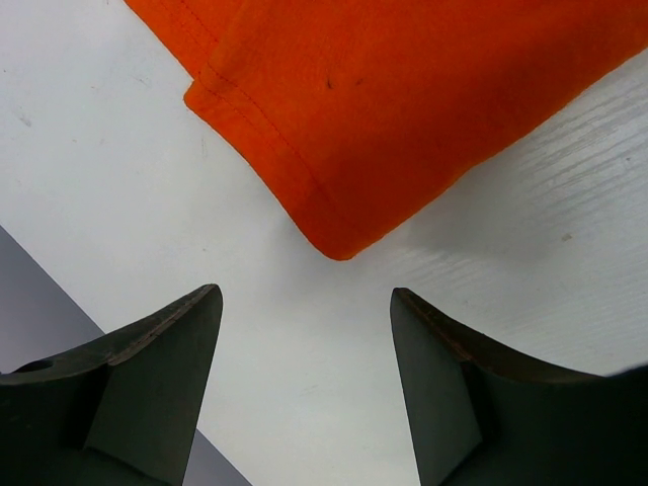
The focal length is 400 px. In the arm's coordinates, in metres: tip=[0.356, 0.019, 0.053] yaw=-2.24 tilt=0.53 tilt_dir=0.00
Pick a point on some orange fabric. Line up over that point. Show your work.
Orange fabric: at (360, 105)
Going straight down, the gripper lands at: (326, 264)
Offset right in the image ≈ 0.011 m
Offset up in the image ≈ 0.065 m
Image right, in the arm's axes = (cos(yaw), sin(yaw)) = (cos(-2.24), sin(-2.24)) = (-0.620, -0.784)
Image up, in the arm's axes = (-sin(yaw), cos(yaw)) = (0.784, -0.620)
Move = offset right × image right + offset up × image up = 0.011 × (-0.620, -0.784) + 0.065 × (0.784, -0.620) = (0.044, -0.049) m
Target = tip + move = (0.356, 0.019) + (0.044, -0.049) = (0.400, -0.030) m
Length of the move = √(0.044² + (-0.049)²) = 0.066 m
Lined up before the move (within 0.02 m)? 0.066 ≥ 0.02, so no
